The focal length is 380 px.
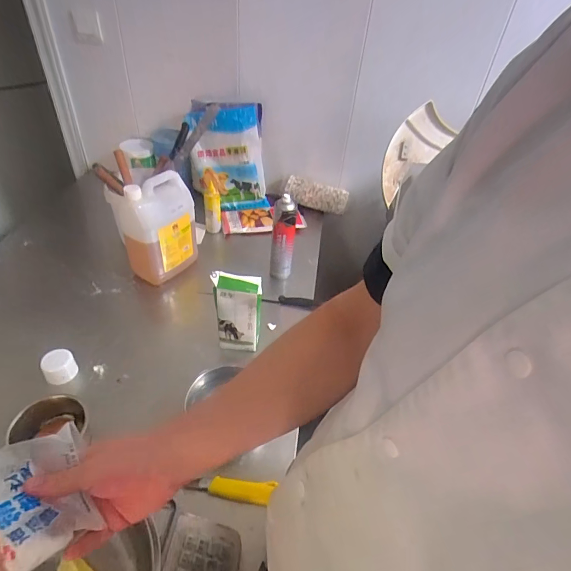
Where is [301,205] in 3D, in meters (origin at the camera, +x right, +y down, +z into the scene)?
(0.064, -0.316, 1.517)

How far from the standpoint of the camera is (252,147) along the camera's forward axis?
4.541 feet

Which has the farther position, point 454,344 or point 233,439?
point 233,439

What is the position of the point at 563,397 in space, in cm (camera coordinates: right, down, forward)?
(11.4, 4.6, 15.7)

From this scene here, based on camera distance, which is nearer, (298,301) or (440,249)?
(440,249)

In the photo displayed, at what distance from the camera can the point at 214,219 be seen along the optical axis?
4.537 feet

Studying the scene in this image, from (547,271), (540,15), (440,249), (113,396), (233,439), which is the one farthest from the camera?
(540,15)

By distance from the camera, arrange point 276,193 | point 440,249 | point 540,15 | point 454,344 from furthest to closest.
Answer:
point 276,193 > point 540,15 > point 440,249 > point 454,344

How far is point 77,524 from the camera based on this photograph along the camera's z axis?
39.0 centimetres

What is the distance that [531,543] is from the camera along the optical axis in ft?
0.53

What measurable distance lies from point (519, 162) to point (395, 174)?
41.59 inches

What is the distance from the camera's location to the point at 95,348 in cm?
92.8

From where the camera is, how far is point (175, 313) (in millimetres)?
1056

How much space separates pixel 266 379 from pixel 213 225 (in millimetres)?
1046

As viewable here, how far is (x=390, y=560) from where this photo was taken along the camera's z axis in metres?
0.22

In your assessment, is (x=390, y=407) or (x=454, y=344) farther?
(x=390, y=407)

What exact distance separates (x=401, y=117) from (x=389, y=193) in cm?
68.2

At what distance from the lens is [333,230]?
4.997 feet

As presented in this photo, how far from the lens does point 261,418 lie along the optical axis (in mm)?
427

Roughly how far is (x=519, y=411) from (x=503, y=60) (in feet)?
4.57

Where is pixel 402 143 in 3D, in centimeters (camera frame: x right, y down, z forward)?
(36.4, -44.2, 118.8)

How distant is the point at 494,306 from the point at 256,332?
0.77m

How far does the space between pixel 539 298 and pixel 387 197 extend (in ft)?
3.67
